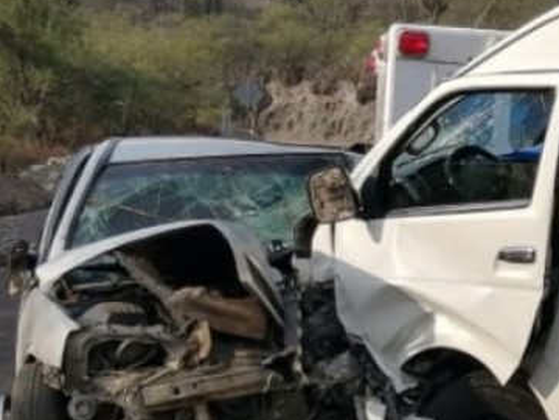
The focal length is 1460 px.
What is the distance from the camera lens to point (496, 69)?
658 centimetres

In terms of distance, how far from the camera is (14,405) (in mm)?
6341

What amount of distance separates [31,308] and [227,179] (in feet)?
6.58

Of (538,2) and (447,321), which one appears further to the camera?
(538,2)

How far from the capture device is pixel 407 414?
20.9ft

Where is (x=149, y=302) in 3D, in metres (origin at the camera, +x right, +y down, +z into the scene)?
(-0.58, 0.42, 6.61)

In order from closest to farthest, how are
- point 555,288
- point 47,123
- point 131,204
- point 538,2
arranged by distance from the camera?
point 555,288, point 131,204, point 538,2, point 47,123

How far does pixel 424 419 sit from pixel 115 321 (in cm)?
141

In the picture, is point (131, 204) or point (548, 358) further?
point (131, 204)

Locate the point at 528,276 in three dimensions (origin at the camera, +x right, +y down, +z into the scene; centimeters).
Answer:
(104, 27, 602)

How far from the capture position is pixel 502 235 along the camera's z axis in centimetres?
617

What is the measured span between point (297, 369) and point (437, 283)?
733 millimetres

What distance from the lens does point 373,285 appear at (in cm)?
656

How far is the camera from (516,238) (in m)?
6.10

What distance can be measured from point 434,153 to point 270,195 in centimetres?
182

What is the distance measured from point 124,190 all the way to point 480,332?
8.57ft

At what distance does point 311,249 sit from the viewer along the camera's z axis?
697cm

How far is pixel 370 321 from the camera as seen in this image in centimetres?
650

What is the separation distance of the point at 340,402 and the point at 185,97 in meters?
66.0

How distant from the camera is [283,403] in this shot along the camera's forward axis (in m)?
6.18

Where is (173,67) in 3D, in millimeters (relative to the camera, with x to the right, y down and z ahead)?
(-5265, -7056, 73035)

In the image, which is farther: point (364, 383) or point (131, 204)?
point (131, 204)

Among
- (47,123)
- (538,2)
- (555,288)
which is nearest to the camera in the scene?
(555,288)
